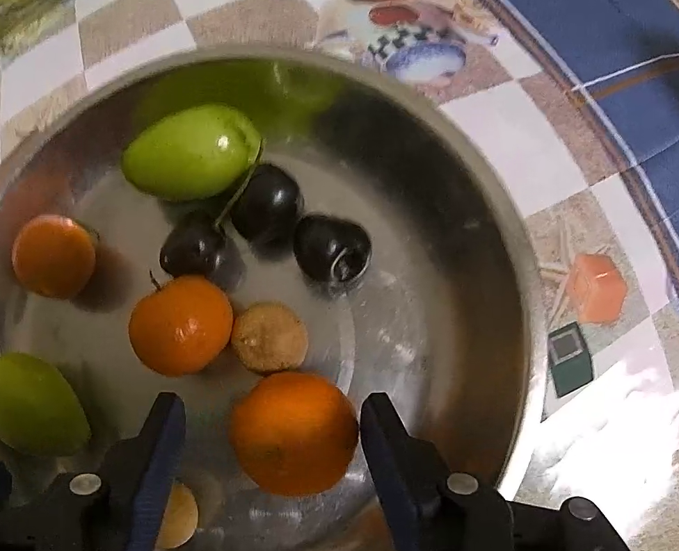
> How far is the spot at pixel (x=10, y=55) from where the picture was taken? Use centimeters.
21.0 centimeters
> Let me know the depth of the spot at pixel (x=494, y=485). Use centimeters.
11.0 centimeters
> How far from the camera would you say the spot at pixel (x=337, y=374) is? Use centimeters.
15.1 centimeters
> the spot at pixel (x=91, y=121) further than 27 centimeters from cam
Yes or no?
no
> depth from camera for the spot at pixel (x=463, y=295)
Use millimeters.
146 millimeters
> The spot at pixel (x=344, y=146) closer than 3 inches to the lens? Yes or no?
no
